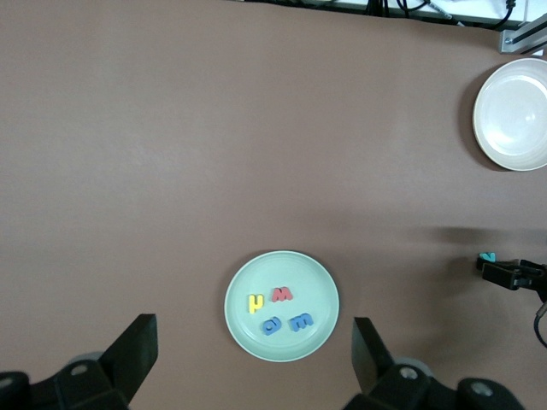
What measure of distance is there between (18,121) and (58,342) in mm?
380

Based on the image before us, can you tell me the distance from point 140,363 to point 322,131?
51.4cm

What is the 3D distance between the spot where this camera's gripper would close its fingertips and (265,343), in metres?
0.467

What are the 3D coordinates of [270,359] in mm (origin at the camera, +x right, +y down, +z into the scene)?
(-10, 263, 577)

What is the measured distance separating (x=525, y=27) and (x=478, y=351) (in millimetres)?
597

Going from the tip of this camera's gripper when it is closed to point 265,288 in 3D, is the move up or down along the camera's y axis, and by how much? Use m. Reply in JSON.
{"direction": "down", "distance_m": 0.080}

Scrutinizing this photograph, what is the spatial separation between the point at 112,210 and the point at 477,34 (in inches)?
28.48

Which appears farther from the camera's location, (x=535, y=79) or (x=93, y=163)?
(x=535, y=79)

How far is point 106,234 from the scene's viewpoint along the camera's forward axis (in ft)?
1.859

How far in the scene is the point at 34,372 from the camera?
1.874ft

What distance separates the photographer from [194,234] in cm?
57.9

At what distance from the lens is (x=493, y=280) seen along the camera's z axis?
1.783 feet

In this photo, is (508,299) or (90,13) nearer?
(90,13)

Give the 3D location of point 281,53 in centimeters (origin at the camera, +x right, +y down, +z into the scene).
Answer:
(0.9, -26.9, 57.1)

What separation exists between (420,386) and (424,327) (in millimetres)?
606

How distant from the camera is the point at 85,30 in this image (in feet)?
1.778

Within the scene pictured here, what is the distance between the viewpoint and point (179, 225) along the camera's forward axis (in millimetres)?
576

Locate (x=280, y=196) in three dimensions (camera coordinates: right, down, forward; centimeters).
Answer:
(0.8, -2.2, 58.8)

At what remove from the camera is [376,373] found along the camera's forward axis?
114mm

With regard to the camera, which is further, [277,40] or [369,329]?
[277,40]

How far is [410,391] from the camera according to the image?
9.7 cm

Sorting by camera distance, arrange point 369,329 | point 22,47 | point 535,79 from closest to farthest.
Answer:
point 369,329 → point 22,47 → point 535,79

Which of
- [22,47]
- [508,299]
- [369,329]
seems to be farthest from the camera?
[508,299]

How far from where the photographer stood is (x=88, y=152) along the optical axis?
555mm

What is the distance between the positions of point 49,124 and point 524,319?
0.940m

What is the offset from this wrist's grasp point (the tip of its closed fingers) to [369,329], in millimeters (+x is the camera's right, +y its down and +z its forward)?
(49, -13, -29)

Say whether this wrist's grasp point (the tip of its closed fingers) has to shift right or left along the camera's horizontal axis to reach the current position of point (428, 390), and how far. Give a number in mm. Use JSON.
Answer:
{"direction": "right", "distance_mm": 56}
